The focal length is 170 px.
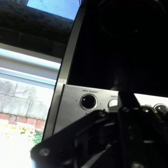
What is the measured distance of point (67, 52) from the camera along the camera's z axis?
0.274 m

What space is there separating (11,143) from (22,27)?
0.347 meters

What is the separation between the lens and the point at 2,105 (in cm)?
55.8

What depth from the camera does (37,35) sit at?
52.4 centimetres

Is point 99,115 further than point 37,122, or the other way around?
point 37,122

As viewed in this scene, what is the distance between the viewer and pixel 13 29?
51.6 centimetres

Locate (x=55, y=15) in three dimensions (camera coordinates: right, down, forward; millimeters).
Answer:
(-71, -171, 432)

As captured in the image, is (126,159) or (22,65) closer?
(126,159)

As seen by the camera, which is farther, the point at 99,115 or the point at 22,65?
the point at 22,65

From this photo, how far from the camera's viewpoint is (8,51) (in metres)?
0.483

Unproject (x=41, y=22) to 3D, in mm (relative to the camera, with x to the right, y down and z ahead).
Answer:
(-112, -166, 465)

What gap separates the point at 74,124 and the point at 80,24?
23.4cm

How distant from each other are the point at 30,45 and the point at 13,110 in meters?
0.215

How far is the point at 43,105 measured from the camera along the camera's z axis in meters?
0.585

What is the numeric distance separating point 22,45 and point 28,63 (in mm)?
54

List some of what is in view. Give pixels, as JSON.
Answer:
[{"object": "white clean button", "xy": [112, 104]}, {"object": "carafe temp knob", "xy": [88, 102]}, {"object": "dark brew knob", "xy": [162, 108]}]

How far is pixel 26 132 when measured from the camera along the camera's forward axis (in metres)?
0.552

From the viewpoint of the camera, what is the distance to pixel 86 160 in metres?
0.107
